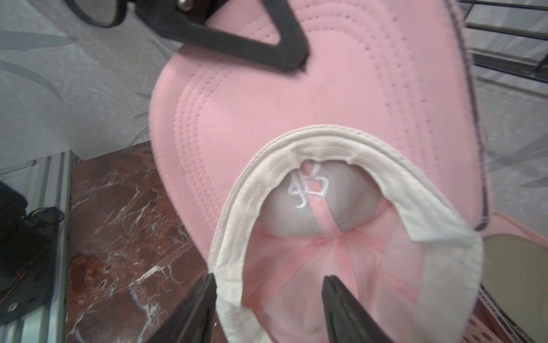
Question: Along the approach direction, how far must the gripper still advance to reach the white sweatband at x=237, y=208?
Answer: 38 millimetres

Question: You're looking through the wrist camera. How would you move to aim straight at the white sweatband at x=237, y=208?
Answer: 20 millimetres to the left / 14 millimetres up

